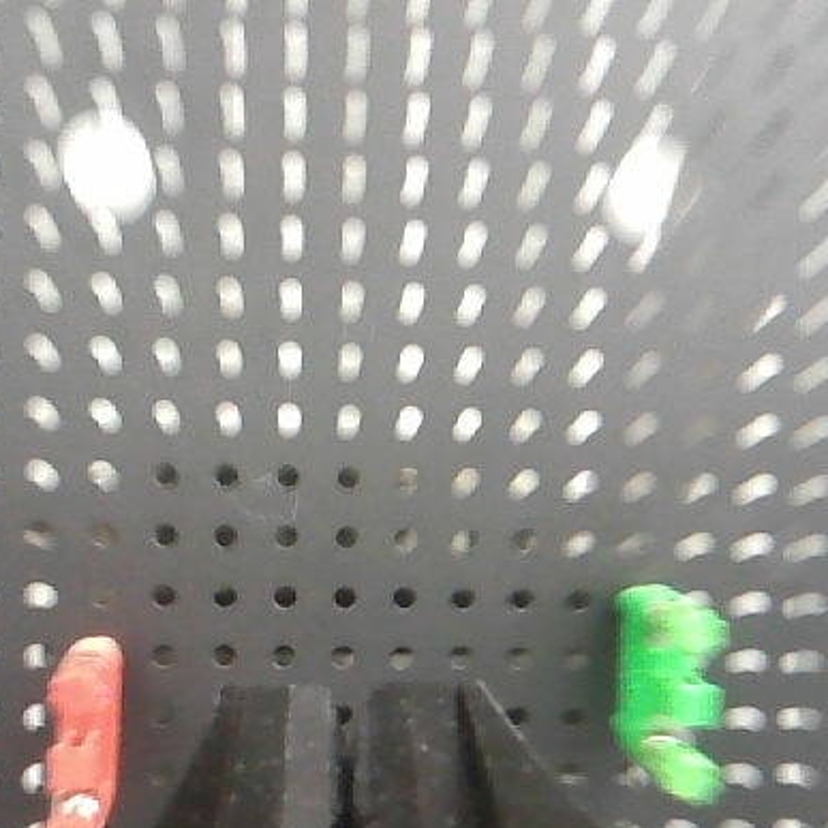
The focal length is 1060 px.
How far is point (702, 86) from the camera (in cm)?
27.5
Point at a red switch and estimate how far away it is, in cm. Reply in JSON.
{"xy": [84, 754], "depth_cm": 24.5}
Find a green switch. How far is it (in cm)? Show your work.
Location: (670, 690)
Endpoints: (668, 794), (672, 589)
Size in pixels = √((672 − 668)² + (794 − 589)²) = 205 px
Real size ≈ 5.0 cm
Depth = focal length × real size / size in pixels = 1060 × 5.0 / 205 = 25.9 cm
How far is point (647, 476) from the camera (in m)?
0.283
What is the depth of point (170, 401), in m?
0.273
